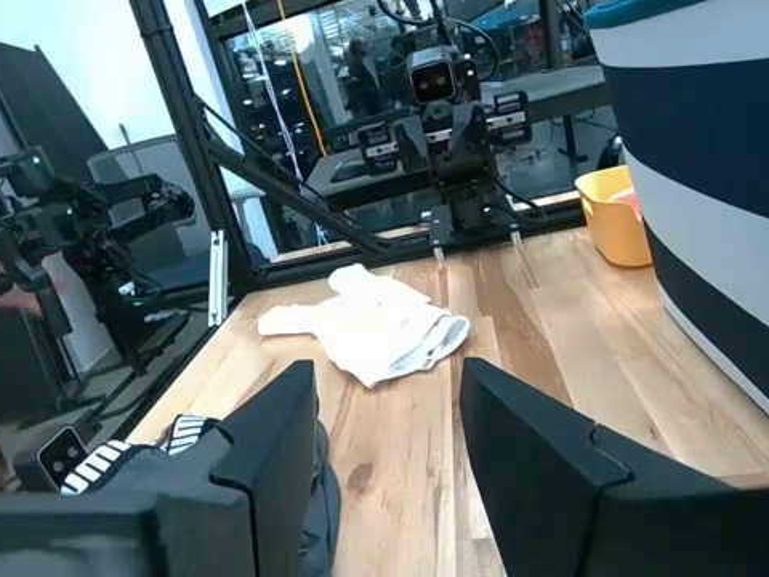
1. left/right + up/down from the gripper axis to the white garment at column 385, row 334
right by 2.6 cm and down by 16.6 cm
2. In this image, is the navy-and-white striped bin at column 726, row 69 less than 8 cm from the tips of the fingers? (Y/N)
N
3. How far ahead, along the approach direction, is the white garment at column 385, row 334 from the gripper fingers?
approximately 37.0 cm
